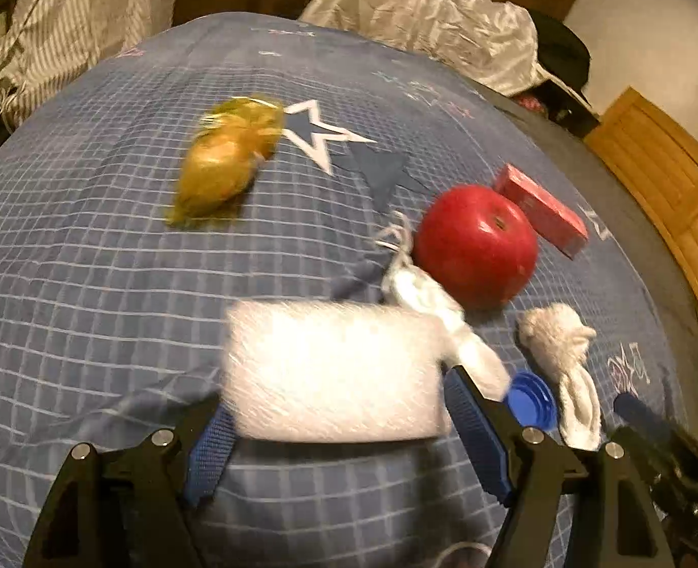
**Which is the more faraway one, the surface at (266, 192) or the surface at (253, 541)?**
surface at (266, 192)

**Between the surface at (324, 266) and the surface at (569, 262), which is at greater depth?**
surface at (569, 262)

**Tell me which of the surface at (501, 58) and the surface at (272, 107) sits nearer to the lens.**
surface at (272, 107)

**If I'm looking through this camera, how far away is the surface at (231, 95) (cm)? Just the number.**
25.3

